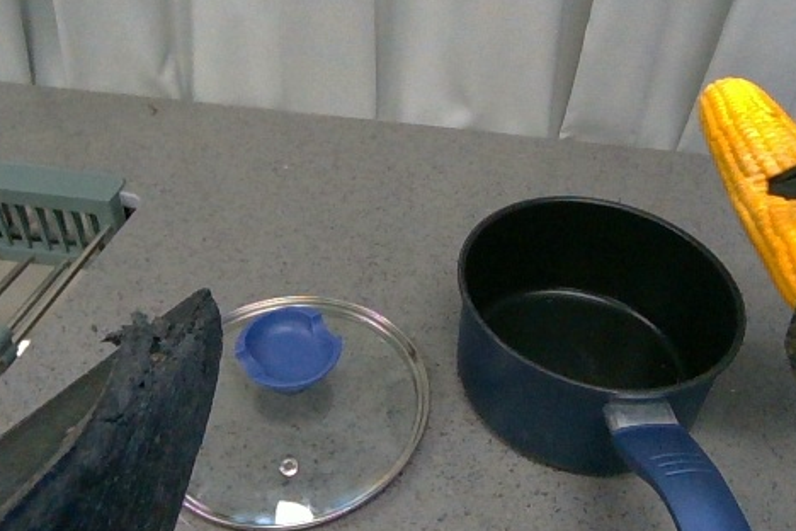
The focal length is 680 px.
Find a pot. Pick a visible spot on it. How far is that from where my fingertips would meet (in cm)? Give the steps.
Where the fingertips would meet: at (505, 314), depth ≈ 10.2 cm
Pot: at (601, 320), depth ≈ 48.6 cm
Ahead = object depth - fingertip depth = 48.6 - 10.2 = 38.4 cm
Right of the fingertips ≈ 10.8 cm
Down from the fingertips ≈ 7.4 cm
Straight-line distance = √(ahead² + right² + down²) = √(38.4² + 10.8² + 7.4²) = 40.6 cm
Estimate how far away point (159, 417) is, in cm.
7.9
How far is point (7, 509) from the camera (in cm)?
6.0
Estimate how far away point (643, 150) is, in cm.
71.7
